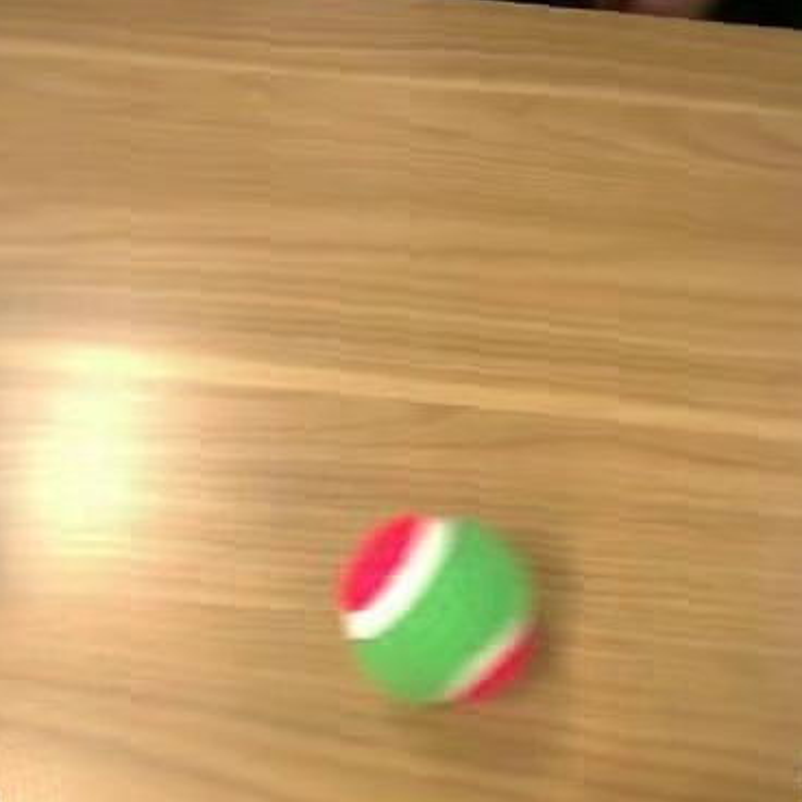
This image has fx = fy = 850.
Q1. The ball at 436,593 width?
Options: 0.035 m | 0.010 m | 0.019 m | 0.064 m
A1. 0.064 m

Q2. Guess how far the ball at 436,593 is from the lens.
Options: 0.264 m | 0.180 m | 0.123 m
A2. 0.264 m

